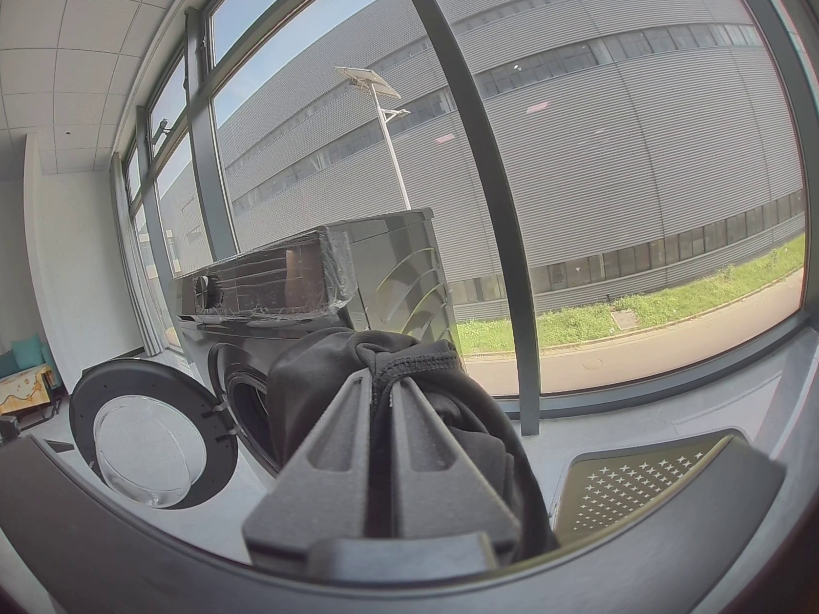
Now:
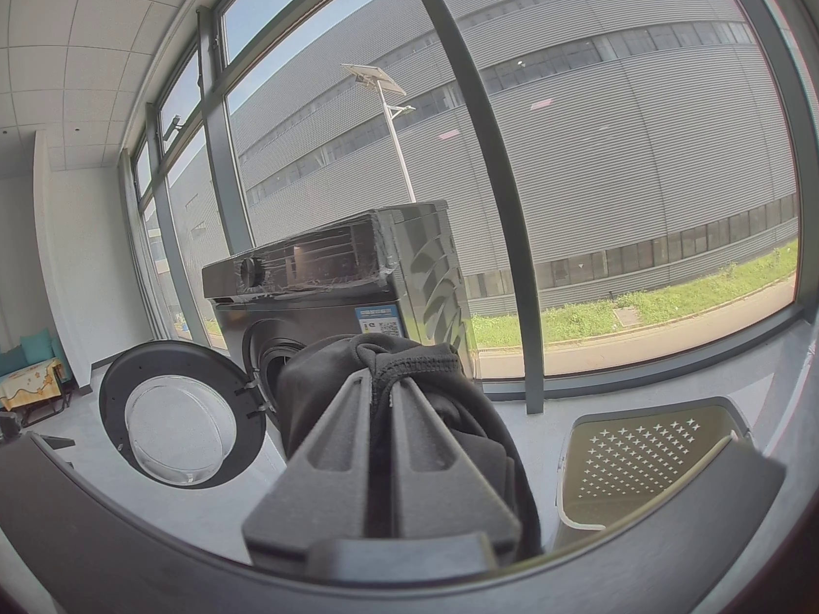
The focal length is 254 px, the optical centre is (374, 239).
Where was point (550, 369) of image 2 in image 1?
[546, 380]
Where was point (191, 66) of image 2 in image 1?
[180, 68]
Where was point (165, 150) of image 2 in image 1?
[154, 154]
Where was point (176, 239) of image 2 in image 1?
[165, 244]
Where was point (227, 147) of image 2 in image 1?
[212, 152]
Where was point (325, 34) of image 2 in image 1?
[309, 33]
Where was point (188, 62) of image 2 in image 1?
[177, 64]
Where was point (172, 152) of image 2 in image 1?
[160, 156]
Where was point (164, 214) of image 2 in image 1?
[153, 219]
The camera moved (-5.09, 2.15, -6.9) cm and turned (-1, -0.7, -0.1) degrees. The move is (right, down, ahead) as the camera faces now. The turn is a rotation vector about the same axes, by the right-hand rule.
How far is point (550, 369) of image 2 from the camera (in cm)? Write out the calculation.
Same point in image 1: (546, 380)
Lens distortion: too large to triangulate
Depth ≈ 79.7 cm
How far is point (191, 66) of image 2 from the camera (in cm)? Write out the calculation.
Same point in image 1: (180, 68)
Lens distortion: too large to triangulate
Depth ≈ 172.1 cm
